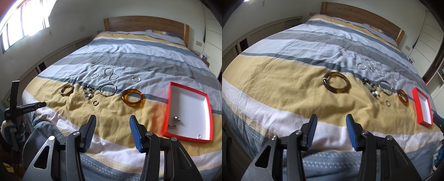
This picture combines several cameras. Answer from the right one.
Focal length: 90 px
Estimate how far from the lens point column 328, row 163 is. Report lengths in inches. About 4.4 inches from the camera.
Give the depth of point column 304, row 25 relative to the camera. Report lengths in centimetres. Roughly 70.6 centimetres from the viewpoint.
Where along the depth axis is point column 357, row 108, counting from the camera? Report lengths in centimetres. Point column 357, row 108 sits about 19.7 centimetres away.
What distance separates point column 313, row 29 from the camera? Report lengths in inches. 24.0 inches or so.
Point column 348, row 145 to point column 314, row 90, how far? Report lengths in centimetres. About 15.3 centimetres, straight-line.
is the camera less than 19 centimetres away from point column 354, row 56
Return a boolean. False
